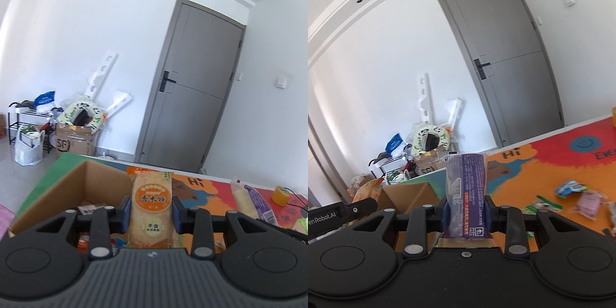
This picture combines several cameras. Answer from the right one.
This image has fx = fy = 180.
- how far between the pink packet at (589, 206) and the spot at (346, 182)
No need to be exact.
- 3.0 meters or so.
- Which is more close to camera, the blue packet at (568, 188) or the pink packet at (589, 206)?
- The pink packet is nearer the lens.
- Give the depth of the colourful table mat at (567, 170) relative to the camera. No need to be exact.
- About 0.3 meters.
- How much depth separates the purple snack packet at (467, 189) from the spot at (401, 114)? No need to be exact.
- Just about 1.8 meters.
